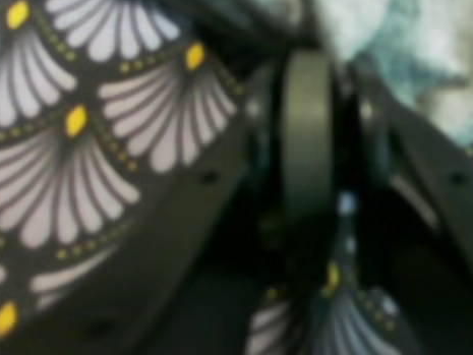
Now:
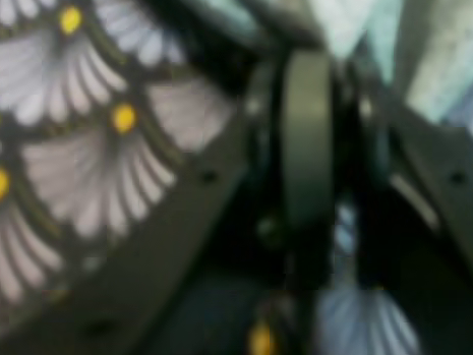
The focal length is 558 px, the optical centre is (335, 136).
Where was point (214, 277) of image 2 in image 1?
on the gripper
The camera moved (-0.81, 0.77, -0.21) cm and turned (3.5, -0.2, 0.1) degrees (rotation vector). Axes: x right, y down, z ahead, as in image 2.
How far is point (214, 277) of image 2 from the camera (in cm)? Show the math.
Same point in image 1: it moves with the camera, so can't triangulate
Estimated depth ≈ 7.2 cm
